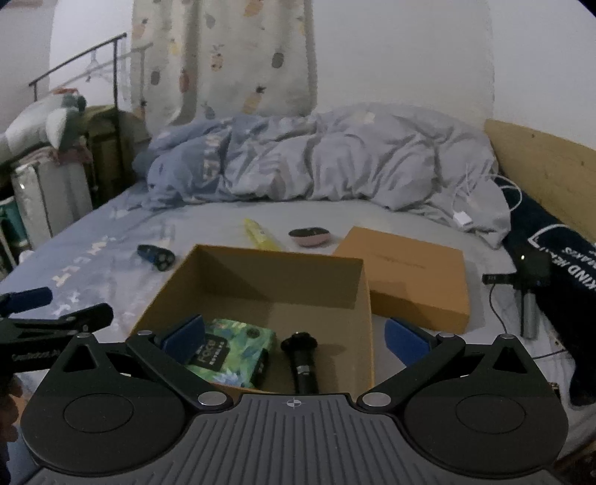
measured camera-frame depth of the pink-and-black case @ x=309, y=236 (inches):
27.4
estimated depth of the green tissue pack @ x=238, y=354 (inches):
14.0
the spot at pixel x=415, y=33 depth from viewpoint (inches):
41.7
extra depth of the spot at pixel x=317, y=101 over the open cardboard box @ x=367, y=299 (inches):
37.7
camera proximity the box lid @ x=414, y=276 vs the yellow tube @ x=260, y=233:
box lid
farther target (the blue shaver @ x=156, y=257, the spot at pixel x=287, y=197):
spot at pixel x=287, y=197
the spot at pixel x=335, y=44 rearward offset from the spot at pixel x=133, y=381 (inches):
43.8
